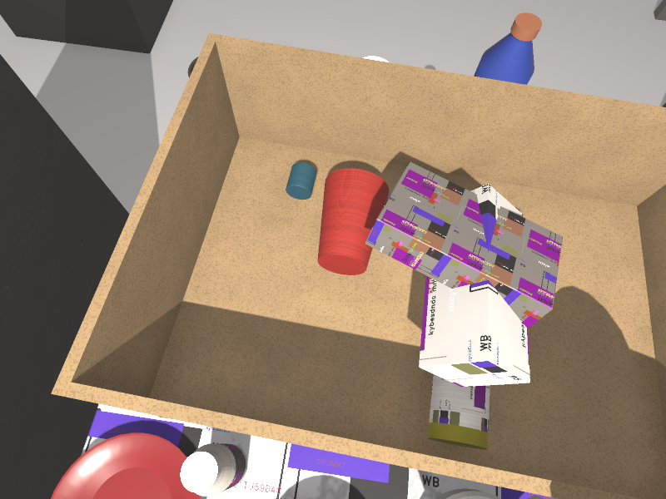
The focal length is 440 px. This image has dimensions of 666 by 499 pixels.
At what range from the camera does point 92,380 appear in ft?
1.206

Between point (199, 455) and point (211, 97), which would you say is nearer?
point (199, 455)

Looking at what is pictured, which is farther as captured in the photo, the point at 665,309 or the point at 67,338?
the point at 67,338

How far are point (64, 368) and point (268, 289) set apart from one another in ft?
0.814

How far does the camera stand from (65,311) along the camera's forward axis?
977mm

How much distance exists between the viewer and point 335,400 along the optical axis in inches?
19.52

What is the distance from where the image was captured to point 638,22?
2.140 m

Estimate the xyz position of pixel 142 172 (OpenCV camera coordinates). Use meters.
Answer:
(-0.737, -0.298, 1.689)

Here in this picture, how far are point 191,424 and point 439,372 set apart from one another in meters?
0.279

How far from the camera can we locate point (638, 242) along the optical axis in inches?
23.34

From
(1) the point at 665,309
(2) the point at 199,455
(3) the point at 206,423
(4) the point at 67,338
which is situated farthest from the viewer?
(4) the point at 67,338

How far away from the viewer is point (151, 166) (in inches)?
16.54

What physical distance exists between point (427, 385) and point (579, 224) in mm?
314

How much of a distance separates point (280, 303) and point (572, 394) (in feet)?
1.179

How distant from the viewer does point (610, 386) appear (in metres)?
0.512

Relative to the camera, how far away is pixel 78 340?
1.148 feet

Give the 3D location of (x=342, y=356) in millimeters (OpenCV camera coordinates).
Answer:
(11, 127, 517)
